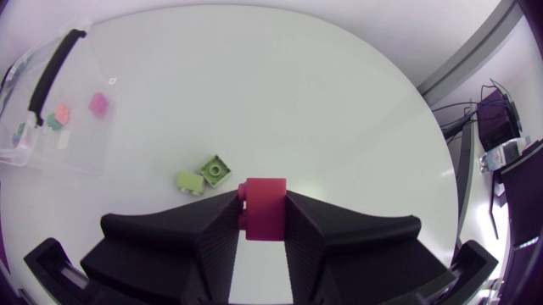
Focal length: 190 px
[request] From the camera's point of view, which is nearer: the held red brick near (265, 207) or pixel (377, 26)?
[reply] The held red brick near (265, 207)
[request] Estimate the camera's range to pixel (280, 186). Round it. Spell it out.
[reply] Ten centimetres
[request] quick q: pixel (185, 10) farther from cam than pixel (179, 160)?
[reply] Yes
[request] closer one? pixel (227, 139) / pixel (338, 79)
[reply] Pixel (227, 139)
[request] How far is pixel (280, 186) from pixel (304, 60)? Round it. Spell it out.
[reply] Thirty-three centimetres
